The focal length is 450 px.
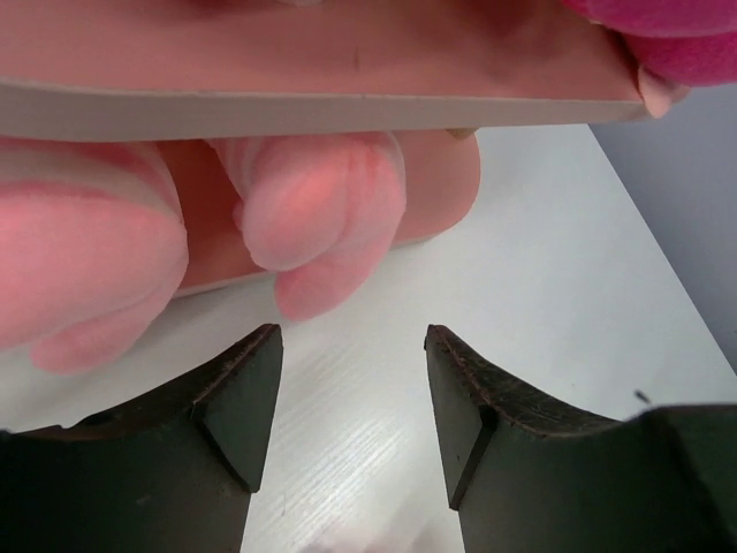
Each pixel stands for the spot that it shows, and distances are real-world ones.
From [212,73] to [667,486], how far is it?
0.09 metres

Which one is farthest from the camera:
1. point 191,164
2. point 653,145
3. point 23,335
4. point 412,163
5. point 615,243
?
point 653,145

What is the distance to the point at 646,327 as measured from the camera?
0.50 metres

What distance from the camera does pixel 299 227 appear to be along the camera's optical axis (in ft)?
0.49

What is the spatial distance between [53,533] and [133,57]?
0.07 meters

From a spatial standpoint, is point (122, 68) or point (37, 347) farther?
point (37, 347)

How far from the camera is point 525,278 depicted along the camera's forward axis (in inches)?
16.24

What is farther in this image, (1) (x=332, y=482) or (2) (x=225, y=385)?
(1) (x=332, y=482)

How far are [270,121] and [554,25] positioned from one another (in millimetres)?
121

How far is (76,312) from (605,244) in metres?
0.52

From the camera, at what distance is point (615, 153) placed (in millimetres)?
600

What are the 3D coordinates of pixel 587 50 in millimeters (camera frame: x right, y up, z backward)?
(82, 88, -169)

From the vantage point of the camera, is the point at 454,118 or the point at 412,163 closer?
the point at 454,118

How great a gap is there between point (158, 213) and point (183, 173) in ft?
0.39

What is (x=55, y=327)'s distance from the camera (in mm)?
126

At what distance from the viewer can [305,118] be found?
0.10m

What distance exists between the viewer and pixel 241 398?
0.10 meters

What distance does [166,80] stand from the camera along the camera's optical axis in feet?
0.26

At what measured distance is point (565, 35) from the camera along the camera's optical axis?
0.16 m

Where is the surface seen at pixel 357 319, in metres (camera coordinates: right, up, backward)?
(-0.010, -0.025, -0.306)

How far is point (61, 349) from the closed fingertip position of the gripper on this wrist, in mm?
102

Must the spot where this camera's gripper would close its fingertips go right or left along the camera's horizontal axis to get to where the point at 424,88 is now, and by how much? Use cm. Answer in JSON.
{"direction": "right", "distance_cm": 1.9}

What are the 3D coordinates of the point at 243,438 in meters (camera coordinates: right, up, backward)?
(-0.030, -0.036, -0.104)

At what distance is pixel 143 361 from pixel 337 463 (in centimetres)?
12.5

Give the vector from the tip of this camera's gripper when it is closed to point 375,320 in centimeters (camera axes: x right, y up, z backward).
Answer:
(0.9, -1.0, -16.5)

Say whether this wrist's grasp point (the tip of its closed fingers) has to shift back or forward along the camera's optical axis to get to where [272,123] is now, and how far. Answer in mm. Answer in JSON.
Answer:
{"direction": "back", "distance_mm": 50}

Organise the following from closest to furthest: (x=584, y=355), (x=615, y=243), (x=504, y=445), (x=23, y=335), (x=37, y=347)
(x=504, y=445) → (x=23, y=335) → (x=37, y=347) → (x=584, y=355) → (x=615, y=243)
